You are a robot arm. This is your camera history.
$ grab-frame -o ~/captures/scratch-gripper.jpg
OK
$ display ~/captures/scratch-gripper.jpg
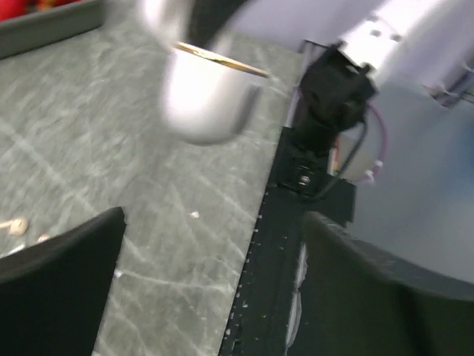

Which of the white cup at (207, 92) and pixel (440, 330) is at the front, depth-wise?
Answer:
pixel (440, 330)
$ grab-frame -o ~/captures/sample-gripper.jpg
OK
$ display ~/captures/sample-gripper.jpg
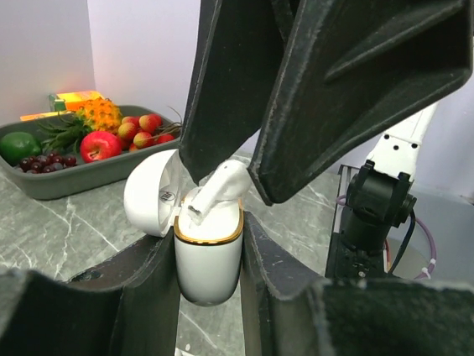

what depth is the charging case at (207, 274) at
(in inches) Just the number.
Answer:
3.9
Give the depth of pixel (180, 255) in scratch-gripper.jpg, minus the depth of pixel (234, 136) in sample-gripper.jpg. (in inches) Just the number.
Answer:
9.2
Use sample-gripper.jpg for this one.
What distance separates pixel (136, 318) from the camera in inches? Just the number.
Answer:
2.7
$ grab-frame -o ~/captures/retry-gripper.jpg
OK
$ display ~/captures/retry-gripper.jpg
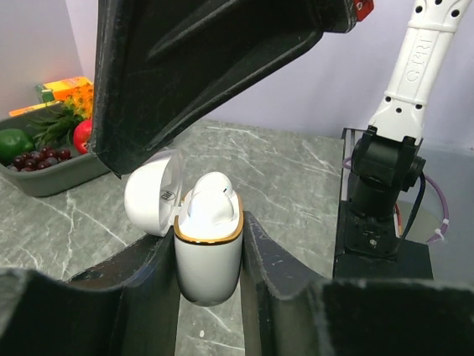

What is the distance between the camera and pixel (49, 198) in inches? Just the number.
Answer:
21.6
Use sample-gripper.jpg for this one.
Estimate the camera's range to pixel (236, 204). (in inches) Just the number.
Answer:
4.5
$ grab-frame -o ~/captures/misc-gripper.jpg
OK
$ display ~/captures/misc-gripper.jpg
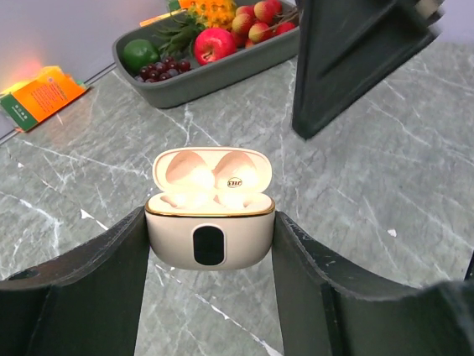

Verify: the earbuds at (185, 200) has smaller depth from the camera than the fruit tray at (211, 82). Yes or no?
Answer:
Yes
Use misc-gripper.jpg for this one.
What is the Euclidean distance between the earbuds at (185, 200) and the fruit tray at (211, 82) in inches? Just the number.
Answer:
18.3
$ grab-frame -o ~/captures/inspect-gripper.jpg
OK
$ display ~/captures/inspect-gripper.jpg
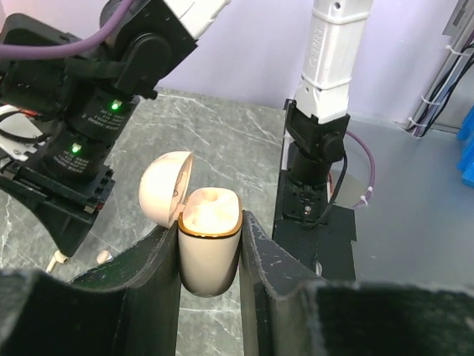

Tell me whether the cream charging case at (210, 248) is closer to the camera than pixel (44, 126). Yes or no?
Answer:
Yes
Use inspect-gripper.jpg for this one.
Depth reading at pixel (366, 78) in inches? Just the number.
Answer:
29.1
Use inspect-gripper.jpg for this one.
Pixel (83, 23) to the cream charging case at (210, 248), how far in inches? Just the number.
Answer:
32.8
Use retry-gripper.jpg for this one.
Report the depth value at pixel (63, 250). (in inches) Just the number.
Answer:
18.0
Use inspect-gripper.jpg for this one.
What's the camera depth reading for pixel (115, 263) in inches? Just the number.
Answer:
3.4
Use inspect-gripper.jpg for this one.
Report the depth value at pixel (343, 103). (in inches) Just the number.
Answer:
17.4
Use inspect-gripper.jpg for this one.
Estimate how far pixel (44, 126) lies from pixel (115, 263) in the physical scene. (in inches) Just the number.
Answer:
11.8
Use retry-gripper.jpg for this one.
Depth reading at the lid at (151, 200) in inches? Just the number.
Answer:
4.0
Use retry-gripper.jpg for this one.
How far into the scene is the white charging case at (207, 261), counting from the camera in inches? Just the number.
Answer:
3.8
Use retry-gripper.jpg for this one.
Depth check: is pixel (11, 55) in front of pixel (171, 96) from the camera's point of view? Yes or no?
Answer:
No
